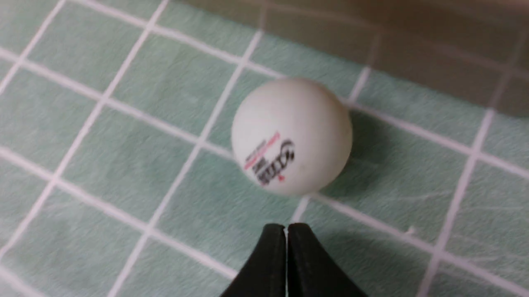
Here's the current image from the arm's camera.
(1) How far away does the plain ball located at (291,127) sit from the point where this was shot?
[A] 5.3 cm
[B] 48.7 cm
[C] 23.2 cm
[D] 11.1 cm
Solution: D
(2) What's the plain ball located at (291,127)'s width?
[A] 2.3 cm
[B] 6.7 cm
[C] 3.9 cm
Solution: C
